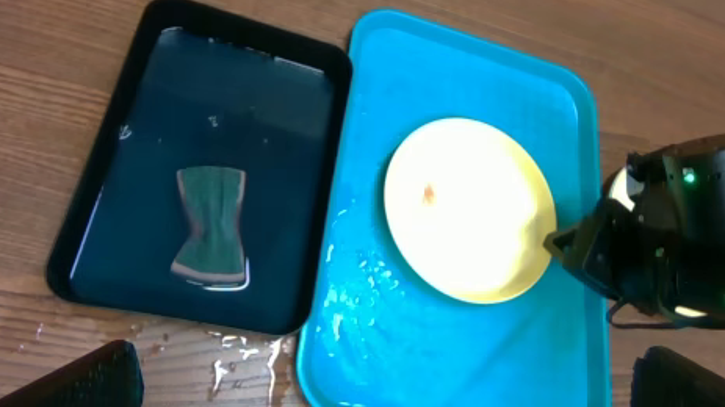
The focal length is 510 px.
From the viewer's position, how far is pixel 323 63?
493 mm

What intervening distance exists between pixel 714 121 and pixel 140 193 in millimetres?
720

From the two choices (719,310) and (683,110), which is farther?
(683,110)

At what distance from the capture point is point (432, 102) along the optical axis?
53.7 centimetres

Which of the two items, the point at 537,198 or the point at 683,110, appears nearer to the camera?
the point at 537,198

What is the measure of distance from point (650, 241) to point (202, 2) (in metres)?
0.452

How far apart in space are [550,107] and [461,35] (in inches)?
5.36

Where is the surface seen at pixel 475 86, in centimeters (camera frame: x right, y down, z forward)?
(12.7, -13.1, 56.1)

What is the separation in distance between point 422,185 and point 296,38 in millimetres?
183

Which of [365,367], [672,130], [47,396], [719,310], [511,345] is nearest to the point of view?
[47,396]

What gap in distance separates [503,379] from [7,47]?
0.516m

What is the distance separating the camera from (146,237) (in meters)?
0.412

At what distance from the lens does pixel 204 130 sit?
45.2 centimetres

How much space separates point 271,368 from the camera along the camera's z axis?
41.3cm

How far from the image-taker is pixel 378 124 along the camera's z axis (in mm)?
509

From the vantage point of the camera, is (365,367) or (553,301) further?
(553,301)

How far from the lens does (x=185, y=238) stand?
16.55 inches

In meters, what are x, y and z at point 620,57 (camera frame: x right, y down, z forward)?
(0.346, -0.196, 0.655)

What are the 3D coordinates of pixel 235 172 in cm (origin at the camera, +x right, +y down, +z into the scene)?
(-10.5, -2.6, 42.7)

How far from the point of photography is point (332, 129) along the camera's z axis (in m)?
0.481

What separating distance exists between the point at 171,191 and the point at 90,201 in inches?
2.34

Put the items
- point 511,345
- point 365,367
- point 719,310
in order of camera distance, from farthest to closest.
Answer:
point 511,345
point 365,367
point 719,310

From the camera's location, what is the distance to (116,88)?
417mm
